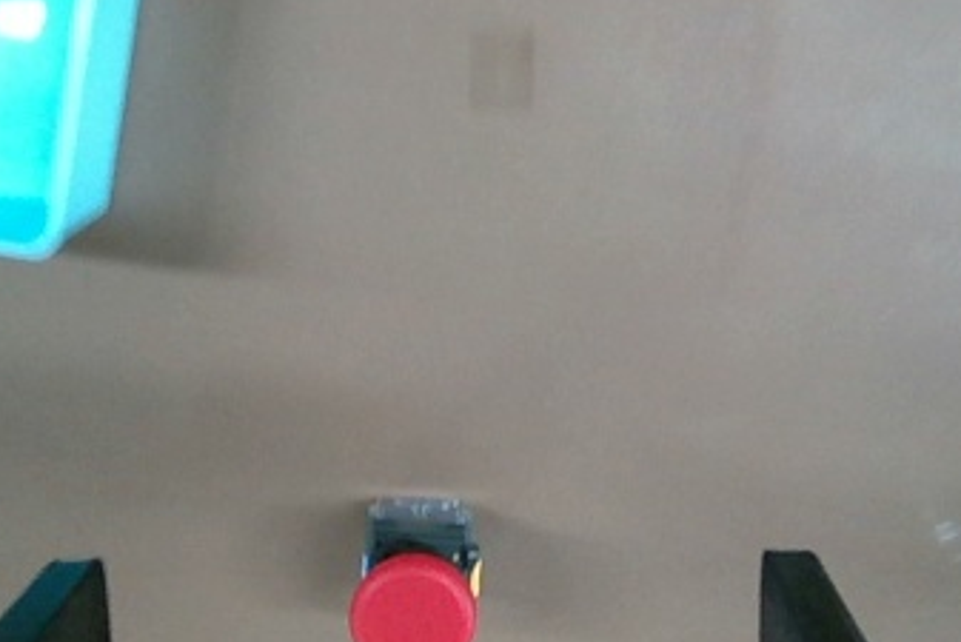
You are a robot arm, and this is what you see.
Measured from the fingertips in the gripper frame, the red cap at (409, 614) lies 2.1 centimetres left, 9.1 centimetres down and 16.6 centimetres forward.
